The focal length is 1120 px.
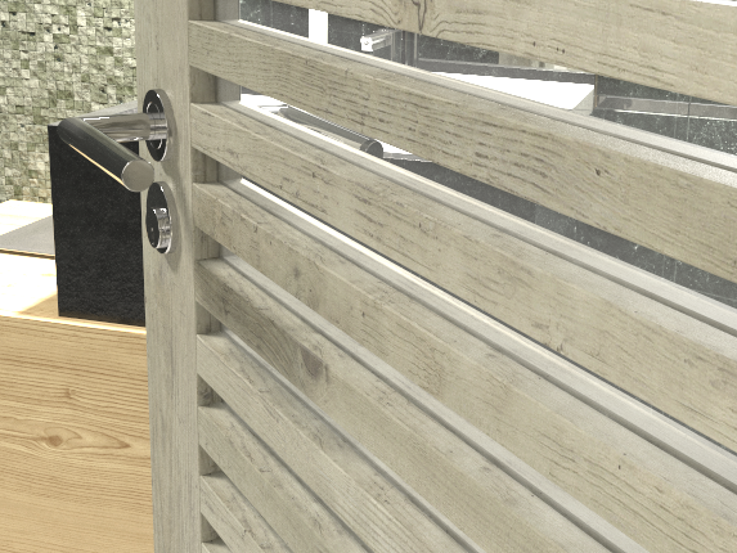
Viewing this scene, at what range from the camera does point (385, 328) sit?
2.19 ft

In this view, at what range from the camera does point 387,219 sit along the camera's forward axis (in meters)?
0.65

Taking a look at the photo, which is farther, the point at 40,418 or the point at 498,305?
the point at 40,418

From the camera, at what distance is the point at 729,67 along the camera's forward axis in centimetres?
39

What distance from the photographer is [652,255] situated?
476mm

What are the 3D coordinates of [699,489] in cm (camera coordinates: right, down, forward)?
(14, 9, 45)

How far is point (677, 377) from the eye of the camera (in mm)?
443

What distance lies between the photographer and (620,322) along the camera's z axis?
1.54 feet

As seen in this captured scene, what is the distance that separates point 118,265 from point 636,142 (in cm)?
151

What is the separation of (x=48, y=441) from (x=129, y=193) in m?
0.47

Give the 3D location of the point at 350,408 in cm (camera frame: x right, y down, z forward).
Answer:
(-1, 8, 73)

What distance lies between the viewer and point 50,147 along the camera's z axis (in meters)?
1.87

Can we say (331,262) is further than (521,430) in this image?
Yes

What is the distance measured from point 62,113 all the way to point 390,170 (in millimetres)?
2025

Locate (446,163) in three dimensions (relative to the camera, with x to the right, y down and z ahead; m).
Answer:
(0.04, -0.06, 0.58)

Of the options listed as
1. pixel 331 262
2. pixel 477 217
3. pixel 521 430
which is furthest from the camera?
pixel 331 262

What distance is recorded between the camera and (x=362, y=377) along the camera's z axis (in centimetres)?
73

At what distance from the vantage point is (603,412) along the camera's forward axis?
524 millimetres

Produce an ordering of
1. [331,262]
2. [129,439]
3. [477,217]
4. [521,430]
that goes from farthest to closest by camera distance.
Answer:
1. [129,439]
2. [331,262]
3. [477,217]
4. [521,430]

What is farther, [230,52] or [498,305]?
[230,52]

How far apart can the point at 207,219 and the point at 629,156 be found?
0.52 meters

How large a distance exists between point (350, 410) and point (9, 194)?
2.12m

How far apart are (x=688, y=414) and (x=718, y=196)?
92mm
